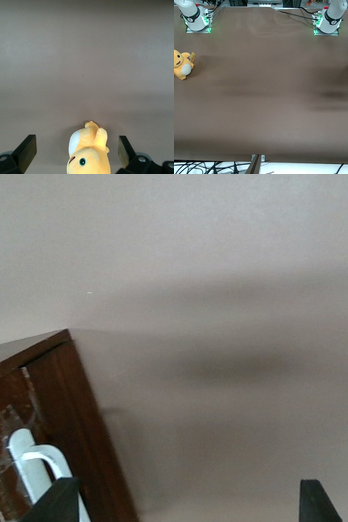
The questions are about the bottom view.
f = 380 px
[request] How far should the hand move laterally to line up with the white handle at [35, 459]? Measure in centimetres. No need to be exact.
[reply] 16 centimetres left or so.
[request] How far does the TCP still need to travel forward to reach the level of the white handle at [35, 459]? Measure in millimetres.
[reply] It's 187 millimetres.
